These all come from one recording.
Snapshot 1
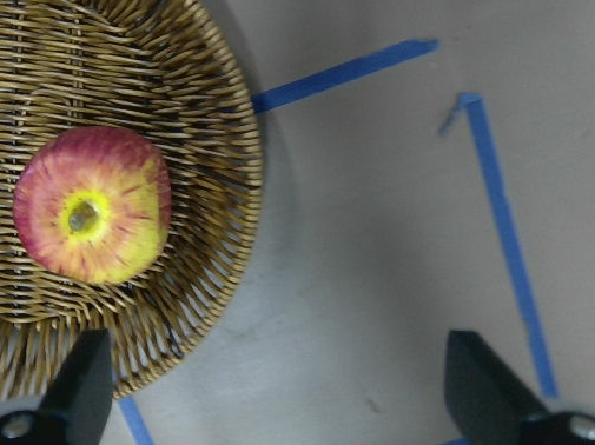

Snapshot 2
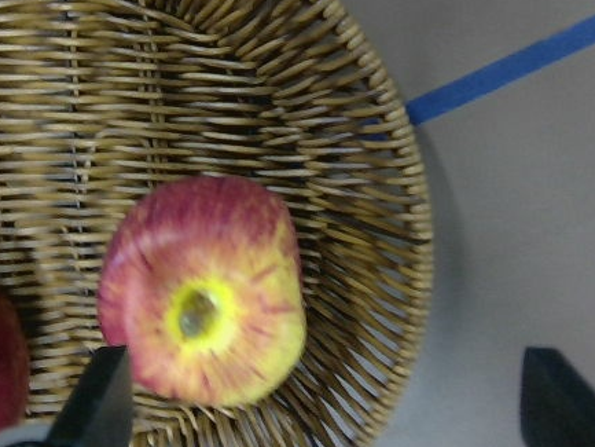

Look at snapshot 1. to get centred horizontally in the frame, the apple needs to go right.
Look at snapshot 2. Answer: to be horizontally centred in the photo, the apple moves right.
